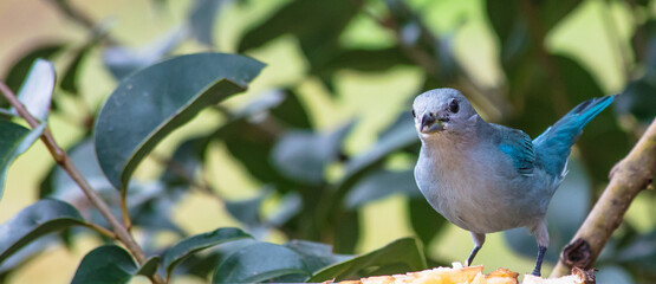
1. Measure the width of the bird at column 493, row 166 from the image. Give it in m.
0.060 m
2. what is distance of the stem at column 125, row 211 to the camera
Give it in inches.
24.3 in
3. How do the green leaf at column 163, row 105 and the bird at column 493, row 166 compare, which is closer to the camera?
the bird
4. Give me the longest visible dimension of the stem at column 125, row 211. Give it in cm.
2.1 cm
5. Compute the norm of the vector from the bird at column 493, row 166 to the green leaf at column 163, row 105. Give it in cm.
18.7 cm
